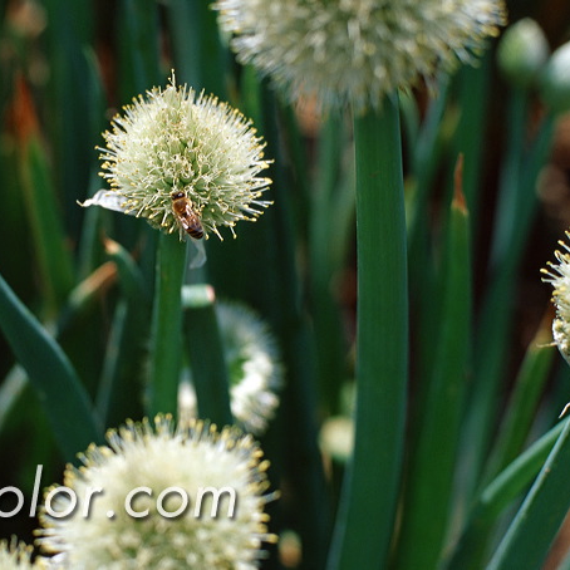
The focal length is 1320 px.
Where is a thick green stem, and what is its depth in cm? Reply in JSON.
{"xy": [167, 325], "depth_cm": 32.2}
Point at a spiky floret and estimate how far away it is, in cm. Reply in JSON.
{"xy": [185, 160], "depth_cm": 29.5}
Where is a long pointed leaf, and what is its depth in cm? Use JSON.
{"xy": [28, 345], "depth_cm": 34.5}
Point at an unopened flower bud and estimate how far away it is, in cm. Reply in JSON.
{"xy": [564, 77], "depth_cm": 44.0}
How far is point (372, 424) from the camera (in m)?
0.31
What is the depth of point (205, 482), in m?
0.28
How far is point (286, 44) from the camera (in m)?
0.27
